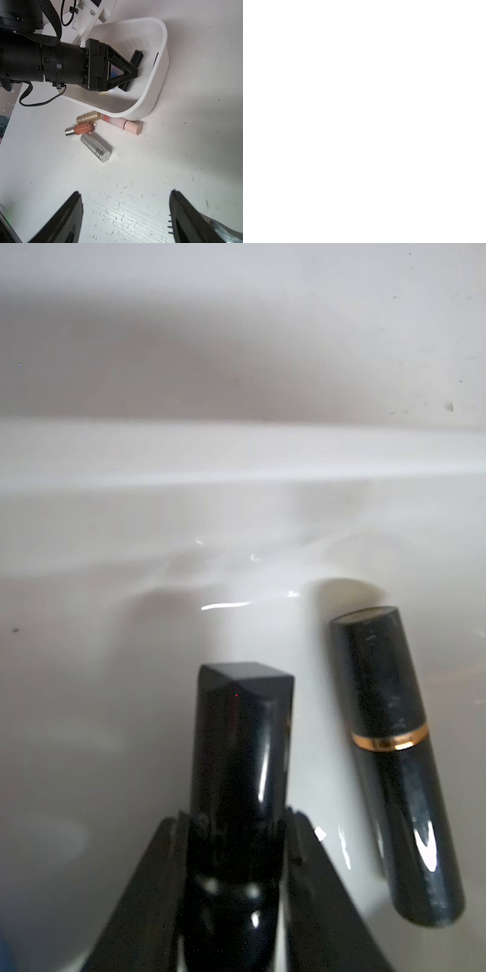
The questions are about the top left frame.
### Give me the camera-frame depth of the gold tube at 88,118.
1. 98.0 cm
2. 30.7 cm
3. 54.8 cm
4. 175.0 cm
2

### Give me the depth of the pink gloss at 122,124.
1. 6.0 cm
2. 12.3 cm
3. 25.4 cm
3

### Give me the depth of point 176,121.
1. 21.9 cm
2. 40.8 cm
1

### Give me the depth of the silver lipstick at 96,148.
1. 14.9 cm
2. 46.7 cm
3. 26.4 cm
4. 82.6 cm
3

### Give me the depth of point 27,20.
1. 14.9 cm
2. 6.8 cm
1

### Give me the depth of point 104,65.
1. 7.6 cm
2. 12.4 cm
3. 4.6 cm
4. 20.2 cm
4

